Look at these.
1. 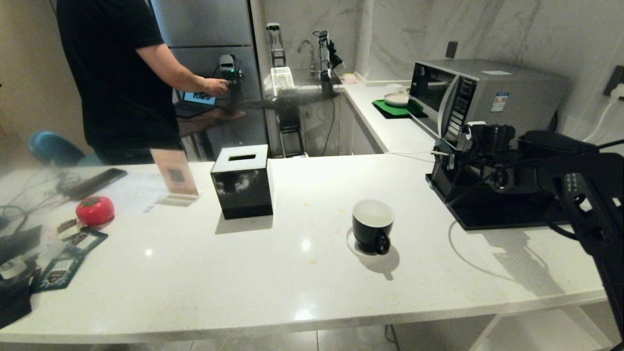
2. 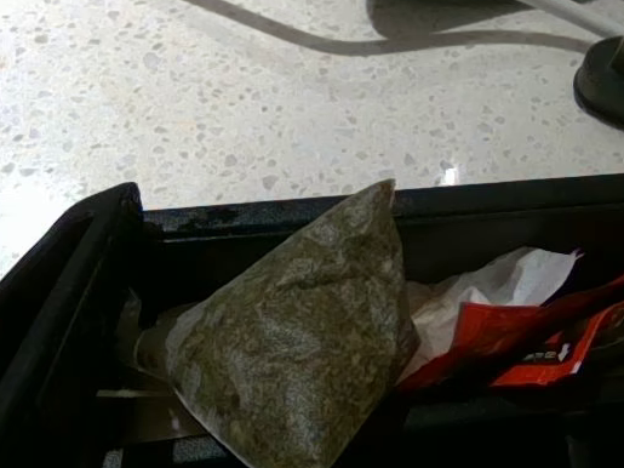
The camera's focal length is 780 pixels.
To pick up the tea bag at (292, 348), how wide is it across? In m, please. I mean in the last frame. 0.040 m.
